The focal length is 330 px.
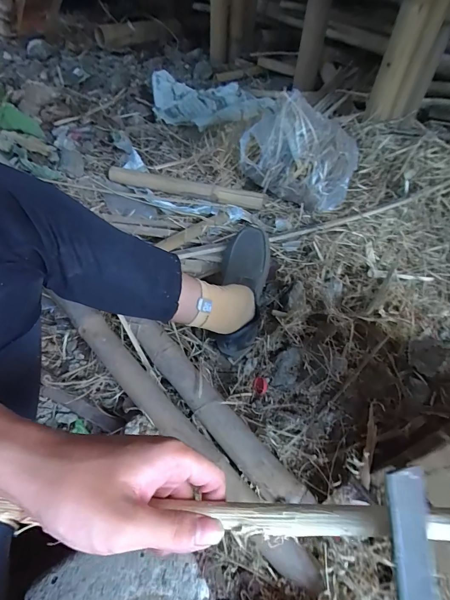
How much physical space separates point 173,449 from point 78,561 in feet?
0.86

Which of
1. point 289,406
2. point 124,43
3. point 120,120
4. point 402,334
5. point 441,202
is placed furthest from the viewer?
point 124,43

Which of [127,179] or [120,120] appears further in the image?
[120,120]

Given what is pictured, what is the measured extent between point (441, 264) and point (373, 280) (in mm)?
184

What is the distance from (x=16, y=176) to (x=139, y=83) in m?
1.27

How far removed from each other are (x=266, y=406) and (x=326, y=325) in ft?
0.68

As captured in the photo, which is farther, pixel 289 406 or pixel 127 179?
pixel 127 179

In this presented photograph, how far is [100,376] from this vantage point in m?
0.57

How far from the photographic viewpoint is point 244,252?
0.69m

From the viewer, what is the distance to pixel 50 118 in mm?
1142

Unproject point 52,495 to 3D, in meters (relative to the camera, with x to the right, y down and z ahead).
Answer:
(-0.093, 0.105, 0.175)

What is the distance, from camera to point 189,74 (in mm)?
1564

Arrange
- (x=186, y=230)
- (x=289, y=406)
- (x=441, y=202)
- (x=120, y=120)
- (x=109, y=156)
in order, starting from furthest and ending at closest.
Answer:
(x=120, y=120) > (x=109, y=156) > (x=441, y=202) > (x=186, y=230) > (x=289, y=406)

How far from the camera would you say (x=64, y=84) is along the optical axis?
128.4cm

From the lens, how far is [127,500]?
0.598 feet

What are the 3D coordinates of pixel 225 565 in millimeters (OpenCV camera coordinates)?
(0, 358, 439)

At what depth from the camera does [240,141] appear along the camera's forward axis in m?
0.87

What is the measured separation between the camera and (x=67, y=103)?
1.21 m

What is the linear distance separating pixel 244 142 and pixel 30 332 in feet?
2.42

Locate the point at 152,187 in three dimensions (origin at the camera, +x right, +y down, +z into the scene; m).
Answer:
(-0.206, -0.321, 0.925)

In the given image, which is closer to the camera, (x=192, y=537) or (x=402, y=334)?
(x=192, y=537)

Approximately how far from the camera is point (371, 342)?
0.67 metres

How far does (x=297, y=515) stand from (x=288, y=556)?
0.918 feet
